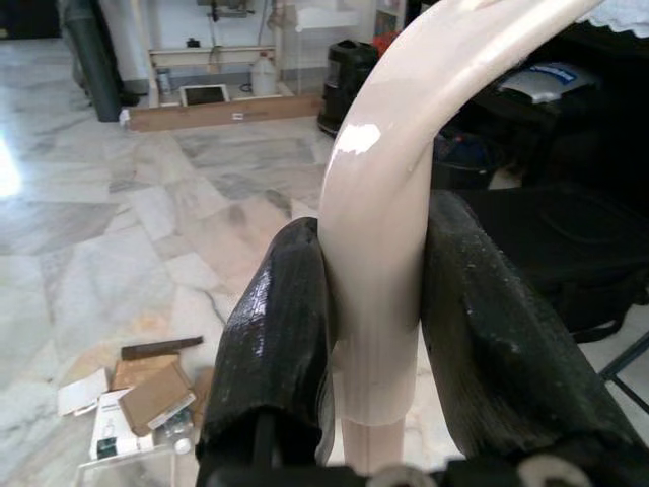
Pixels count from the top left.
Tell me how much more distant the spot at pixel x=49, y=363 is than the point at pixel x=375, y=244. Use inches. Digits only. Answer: 32.8
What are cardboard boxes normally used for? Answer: They are normally used for packing, storing or shipping things.
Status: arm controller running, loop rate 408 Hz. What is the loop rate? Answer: 408 Hz
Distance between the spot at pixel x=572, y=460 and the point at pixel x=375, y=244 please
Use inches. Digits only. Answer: 1.9
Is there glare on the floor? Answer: Yes, there is a bright patch of glare on the floor at the left edge.
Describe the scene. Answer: Two black gripper fingers hold a glossy beige curved, tube-like object above a marble-patterned floor. Small boxes and other items lie on the floor at the lower left. In the background are a frame, a long brown box and dark items.
